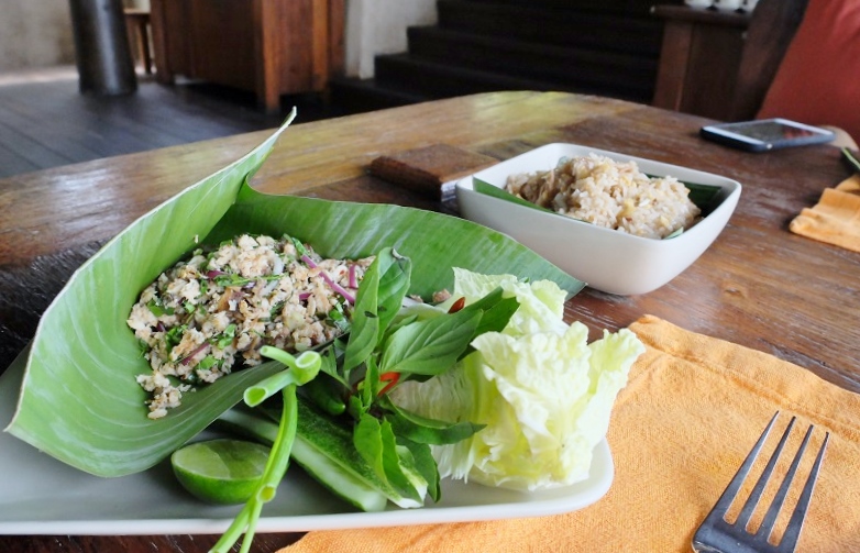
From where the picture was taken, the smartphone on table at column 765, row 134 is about 83.0 centimetres away.
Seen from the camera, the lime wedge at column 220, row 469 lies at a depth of 39.9 centimetres.
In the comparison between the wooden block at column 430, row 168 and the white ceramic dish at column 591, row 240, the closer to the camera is the white ceramic dish.
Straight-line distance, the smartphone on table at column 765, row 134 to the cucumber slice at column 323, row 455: 55.5 centimetres.
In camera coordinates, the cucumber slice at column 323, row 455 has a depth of 40.8 centimetres.
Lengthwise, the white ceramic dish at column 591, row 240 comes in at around 13.4 centimetres.
